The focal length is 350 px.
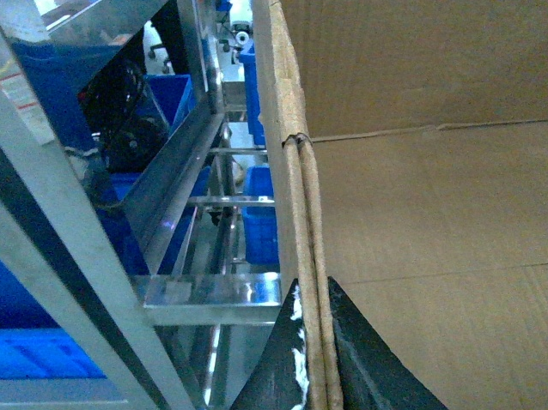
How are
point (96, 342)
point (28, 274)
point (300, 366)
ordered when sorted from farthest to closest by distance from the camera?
point (96, 342) > point (28, 274) > point (300, 366)

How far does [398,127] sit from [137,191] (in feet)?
1.068

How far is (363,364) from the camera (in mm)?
64

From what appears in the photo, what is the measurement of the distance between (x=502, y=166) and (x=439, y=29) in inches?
5.87

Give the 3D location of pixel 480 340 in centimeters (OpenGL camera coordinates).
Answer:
(14.7, -9.7, -23.8)

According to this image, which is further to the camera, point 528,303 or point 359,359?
point 528,303

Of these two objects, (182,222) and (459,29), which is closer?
(459,29)

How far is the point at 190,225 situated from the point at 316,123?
1.003 feet

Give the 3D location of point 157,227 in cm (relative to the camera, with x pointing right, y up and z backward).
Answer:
(-15.8, -3.1, -47.3)

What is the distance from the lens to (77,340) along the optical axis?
0.380 meters

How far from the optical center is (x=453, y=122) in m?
0.321

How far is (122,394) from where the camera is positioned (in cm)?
49.2

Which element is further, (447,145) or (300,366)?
(447,145)

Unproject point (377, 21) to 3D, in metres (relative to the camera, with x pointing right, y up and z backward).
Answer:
(0.070, 0.125, -0.234)

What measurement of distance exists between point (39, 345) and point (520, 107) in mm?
644

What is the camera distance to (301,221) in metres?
0.080

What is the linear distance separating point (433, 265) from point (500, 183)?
0.363ft

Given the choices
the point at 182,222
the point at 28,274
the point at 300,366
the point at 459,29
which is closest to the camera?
the point at 300,366

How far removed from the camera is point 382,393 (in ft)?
0.196

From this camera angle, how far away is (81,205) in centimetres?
25.3

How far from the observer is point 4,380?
55.2cm

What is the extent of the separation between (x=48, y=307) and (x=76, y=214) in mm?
139

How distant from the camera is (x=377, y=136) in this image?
13.11 inches
